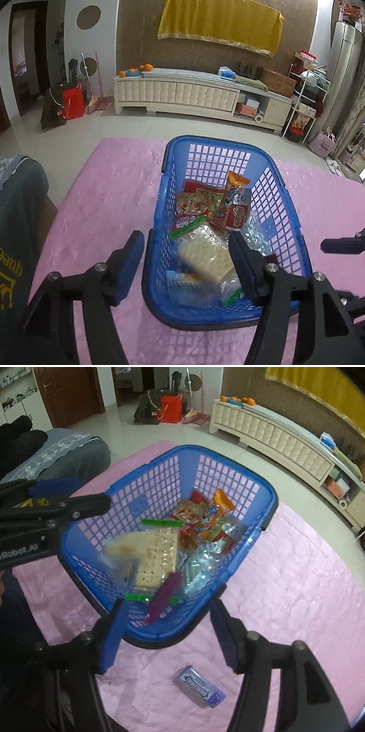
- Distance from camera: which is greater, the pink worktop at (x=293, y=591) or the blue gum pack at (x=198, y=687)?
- the pink worktop
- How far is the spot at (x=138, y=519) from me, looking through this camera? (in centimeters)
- 26.6 centimetres
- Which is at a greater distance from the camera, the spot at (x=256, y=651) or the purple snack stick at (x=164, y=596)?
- the purple snack stick at (x=164, y=596)
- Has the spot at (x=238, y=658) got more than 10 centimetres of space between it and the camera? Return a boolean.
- false
